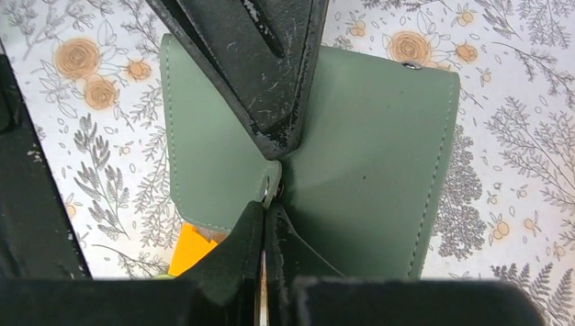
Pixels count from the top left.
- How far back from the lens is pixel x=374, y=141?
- 136 mm
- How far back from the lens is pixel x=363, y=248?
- 137 mm
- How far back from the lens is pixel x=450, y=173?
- 355 mm
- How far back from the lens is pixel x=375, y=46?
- 374 mm
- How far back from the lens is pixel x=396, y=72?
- 133 mm
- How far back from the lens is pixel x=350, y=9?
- 380 mm
